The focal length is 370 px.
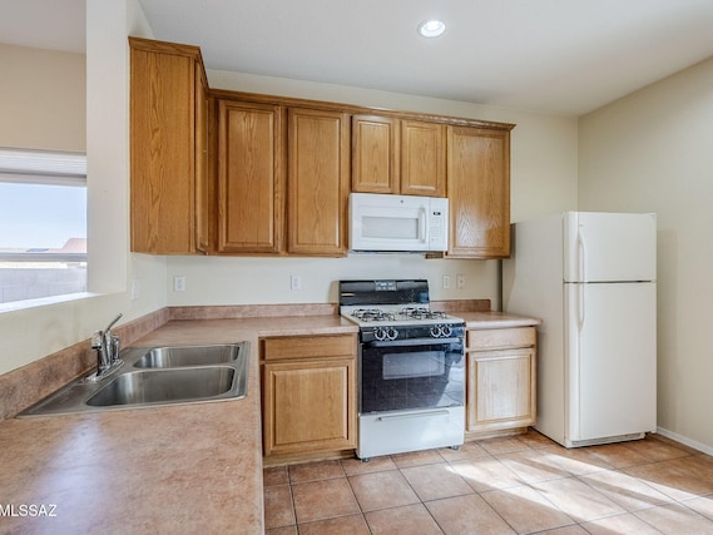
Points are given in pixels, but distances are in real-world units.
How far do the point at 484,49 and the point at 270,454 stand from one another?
9.34 feet

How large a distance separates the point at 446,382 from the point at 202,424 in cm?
188

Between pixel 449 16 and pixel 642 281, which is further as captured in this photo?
pixel 642 281

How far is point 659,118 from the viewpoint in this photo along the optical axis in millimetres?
2754

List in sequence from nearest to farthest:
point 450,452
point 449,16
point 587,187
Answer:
point 449,16
point 450,452
point 587,187

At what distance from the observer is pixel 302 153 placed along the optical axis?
2471mm

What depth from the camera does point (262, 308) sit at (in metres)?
2.69

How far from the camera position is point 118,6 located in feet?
5.60

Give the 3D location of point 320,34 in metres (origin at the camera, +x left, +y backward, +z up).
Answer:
(0.22, -2.19, 1.39)

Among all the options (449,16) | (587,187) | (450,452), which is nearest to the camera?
(449,16)

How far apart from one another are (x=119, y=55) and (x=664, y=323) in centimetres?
379

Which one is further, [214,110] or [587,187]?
[587,187]

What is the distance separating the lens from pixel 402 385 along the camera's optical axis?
2382mm

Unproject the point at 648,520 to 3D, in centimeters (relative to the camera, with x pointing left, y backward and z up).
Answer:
(-142, -182, -123)

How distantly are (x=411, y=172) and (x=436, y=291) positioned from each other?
102 cm

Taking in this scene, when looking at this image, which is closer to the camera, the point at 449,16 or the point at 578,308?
the point at 449,16

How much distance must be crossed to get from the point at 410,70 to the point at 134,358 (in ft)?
8.13

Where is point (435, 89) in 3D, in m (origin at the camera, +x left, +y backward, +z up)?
(-0.62, -2.92, 1.41)

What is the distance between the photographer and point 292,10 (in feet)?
6.48

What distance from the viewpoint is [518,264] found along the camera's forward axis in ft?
9.70

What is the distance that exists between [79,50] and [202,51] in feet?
2.79

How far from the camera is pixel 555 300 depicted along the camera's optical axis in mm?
2579

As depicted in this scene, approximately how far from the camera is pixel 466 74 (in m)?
2.68
